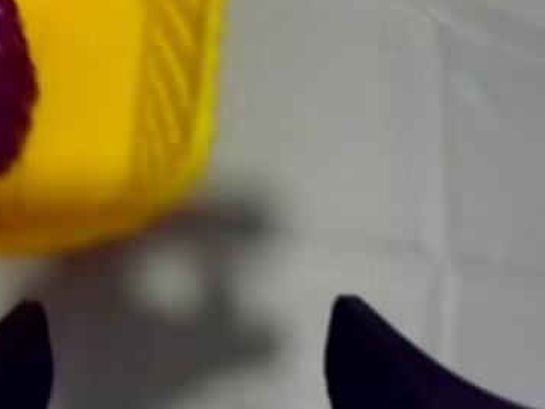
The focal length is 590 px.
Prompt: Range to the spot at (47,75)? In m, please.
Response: Roughly 0.323m.

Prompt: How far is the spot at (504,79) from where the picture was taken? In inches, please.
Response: Looks like 17.1in.

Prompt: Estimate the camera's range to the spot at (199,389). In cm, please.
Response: The camera is 31.2cm from the spot at (199,389).

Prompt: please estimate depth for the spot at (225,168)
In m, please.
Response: It's about 0.346m away.

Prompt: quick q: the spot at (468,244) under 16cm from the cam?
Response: no

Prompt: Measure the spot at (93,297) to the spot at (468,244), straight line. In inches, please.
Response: 9.7in

